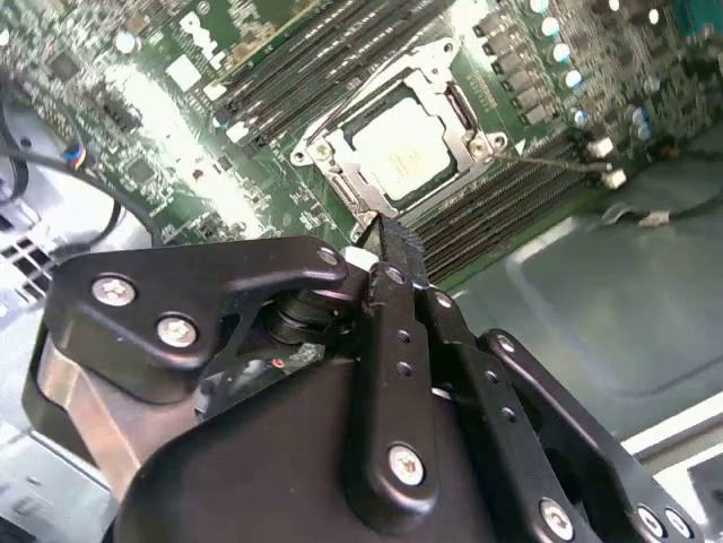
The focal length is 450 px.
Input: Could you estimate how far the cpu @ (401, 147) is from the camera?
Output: The cpu @ (401, 147) sits about 239 millimeters away.
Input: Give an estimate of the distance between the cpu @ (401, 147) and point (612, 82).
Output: 119 millimeters or so.
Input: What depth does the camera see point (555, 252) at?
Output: Roughly 259 millimeters.
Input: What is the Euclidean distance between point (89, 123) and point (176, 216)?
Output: That's roughly 64 millimeters.
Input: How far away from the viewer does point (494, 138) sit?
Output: I'd say 246 millimeters.
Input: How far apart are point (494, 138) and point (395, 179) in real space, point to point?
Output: About 59 millimeters.
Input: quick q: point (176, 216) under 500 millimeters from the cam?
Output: Yes.
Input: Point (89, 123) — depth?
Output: Maybe 233 millimeters.
